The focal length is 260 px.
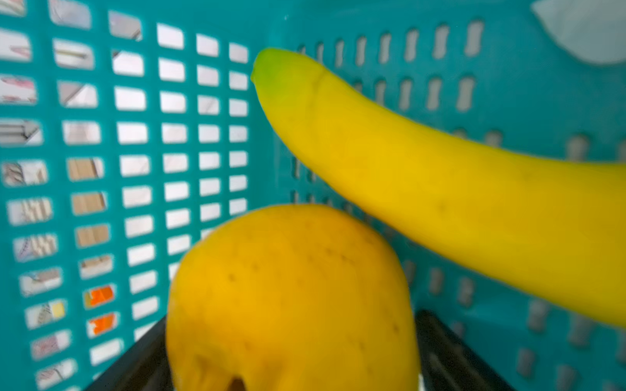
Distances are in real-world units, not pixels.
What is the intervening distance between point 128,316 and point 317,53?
0.12 m

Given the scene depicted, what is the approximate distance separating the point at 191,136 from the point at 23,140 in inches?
1.84

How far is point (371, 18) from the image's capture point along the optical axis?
90mm

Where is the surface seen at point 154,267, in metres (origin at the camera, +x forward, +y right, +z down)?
(0.099, -0.062, 0.026)

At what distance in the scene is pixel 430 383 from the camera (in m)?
0.09

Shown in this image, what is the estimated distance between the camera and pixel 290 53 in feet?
0.28

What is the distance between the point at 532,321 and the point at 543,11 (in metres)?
0.08

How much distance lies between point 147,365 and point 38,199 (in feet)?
0.18

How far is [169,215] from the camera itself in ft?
0.33

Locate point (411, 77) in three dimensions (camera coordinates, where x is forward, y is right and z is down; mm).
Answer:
(88, 33, -38)

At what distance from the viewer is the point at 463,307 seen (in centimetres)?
9.5

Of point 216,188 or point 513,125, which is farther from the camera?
point 216,188

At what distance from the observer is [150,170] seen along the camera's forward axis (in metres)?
0.09

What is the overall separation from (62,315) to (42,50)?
0.08 meters

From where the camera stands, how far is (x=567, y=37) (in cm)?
6.6

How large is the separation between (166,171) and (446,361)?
4.31 inches

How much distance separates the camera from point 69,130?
0.07 metres

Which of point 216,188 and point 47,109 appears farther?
point 216,188

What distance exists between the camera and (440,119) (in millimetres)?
86

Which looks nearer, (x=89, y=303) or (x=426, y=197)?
(x=426, y=197)

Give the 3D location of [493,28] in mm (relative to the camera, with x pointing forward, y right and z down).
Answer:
(75, 51, -45)
